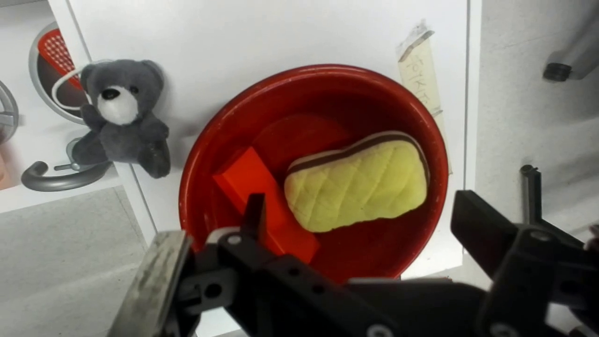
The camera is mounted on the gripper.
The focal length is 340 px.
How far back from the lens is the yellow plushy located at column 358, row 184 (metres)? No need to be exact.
0.20 m.

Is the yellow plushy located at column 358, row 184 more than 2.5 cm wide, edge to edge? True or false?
True.

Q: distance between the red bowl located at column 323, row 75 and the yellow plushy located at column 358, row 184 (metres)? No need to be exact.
0.06 m.

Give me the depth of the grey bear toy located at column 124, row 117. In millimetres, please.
175 mm.

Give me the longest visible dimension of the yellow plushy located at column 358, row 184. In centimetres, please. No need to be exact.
9 cm.

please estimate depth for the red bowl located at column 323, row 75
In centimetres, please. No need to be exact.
18 cm.

